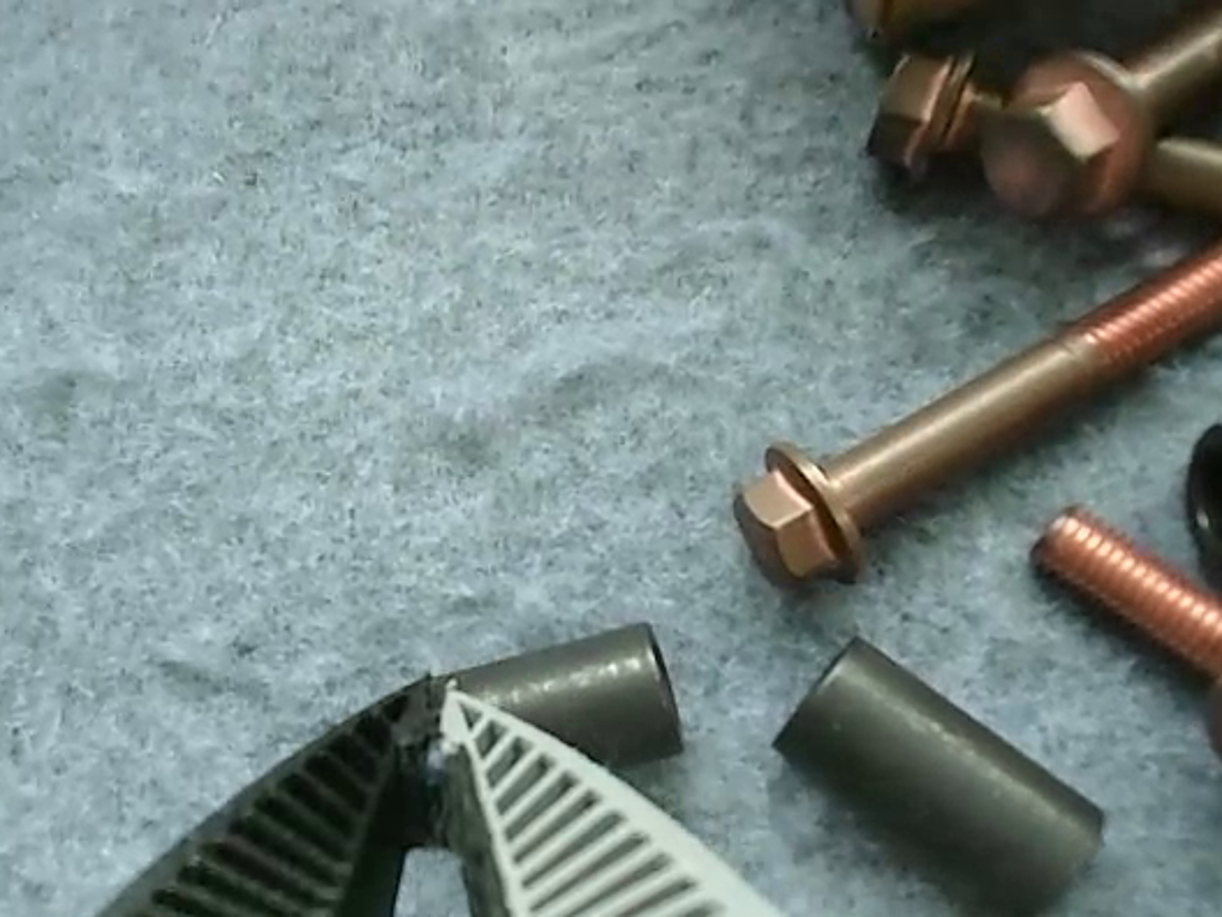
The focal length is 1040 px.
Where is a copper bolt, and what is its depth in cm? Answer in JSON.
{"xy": [1075, 133], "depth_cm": 12.1}
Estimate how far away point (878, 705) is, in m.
0.12
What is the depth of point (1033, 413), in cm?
13.2
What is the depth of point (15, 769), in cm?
16.7
